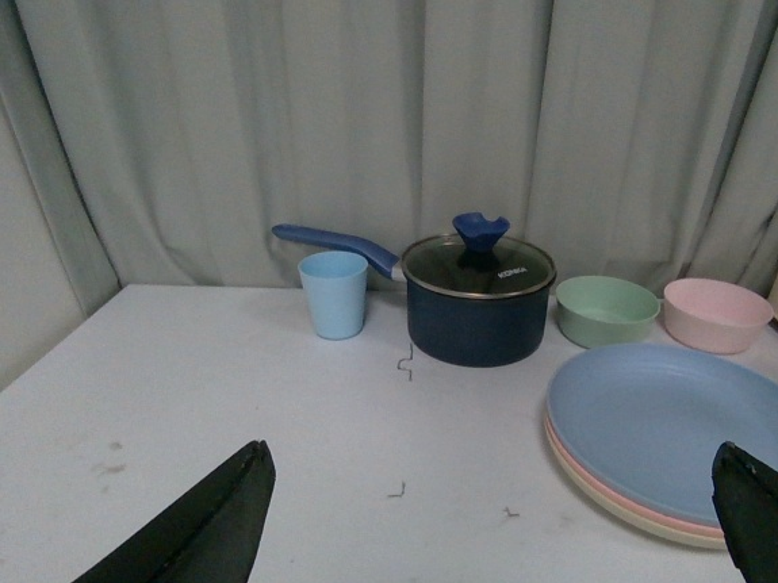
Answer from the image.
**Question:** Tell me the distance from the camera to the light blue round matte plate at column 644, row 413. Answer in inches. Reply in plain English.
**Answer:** Looks like 19.8 inches.

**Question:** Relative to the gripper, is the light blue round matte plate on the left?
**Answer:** Nope.

